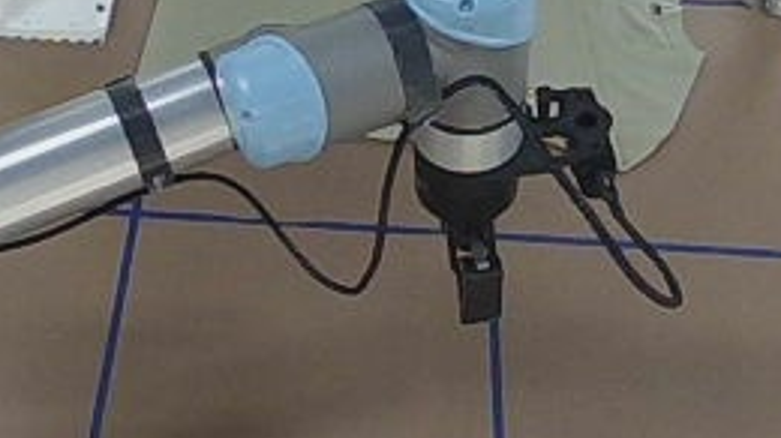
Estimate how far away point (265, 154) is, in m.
0.65
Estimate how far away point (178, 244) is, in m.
1.23
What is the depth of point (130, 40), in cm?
141.3
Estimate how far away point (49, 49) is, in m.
1.40
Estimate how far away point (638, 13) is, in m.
1.44
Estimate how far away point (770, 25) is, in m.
1.42
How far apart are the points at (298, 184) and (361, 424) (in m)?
0.31
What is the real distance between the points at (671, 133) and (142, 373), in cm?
68.4
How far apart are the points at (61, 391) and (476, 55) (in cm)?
63.8
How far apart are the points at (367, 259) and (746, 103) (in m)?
0.53
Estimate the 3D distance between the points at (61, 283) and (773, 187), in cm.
81.5
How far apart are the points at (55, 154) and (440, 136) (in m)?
0.26
